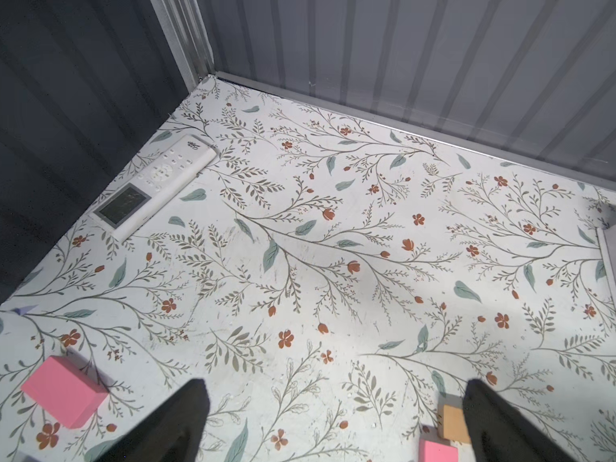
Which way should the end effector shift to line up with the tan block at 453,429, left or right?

right

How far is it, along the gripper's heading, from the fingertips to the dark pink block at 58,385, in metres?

0.092 m

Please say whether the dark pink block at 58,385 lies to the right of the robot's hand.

no

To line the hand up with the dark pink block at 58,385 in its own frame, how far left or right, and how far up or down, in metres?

left by 0.239 m, down by 0.123 m

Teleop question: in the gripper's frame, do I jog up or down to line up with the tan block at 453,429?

down

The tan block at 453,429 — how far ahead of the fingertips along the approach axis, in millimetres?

77 mm

